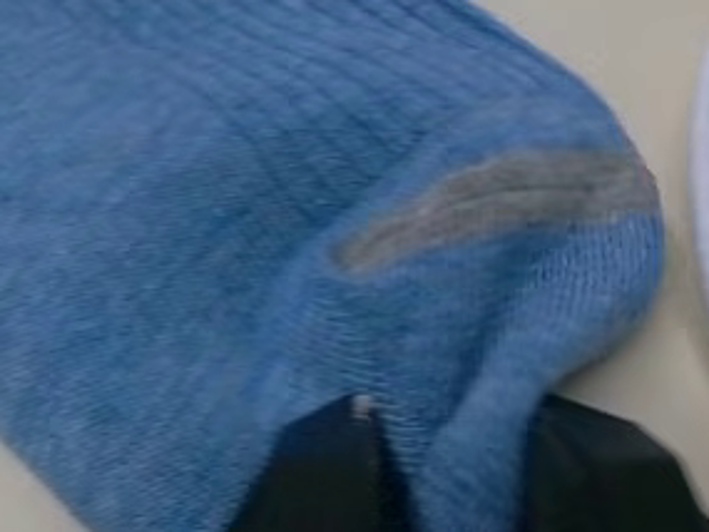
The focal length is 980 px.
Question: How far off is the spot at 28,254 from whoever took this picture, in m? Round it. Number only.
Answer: 0.11

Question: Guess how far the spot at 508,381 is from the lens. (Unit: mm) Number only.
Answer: 95

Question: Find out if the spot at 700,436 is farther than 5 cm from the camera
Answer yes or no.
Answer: yes

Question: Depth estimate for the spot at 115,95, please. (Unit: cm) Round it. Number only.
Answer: 12

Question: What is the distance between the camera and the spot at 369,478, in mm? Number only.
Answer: 77

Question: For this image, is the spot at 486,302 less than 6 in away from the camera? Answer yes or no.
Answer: yes

